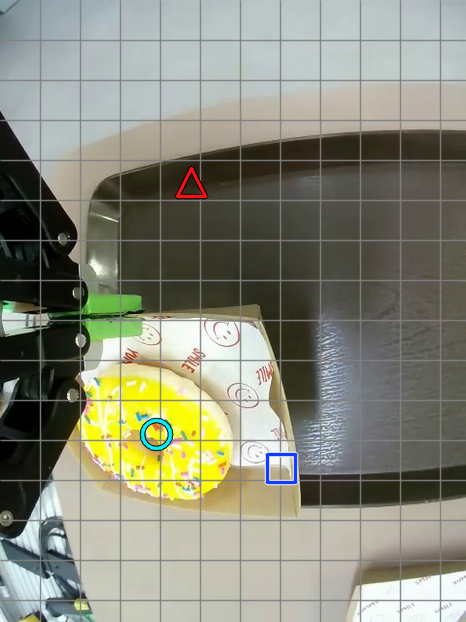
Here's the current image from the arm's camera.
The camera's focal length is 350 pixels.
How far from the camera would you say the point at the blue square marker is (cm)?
17.7 centimeters

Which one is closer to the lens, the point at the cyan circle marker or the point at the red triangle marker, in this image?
the point at the cyan circle marker

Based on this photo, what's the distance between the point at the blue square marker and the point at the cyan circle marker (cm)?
6.9 centimeters

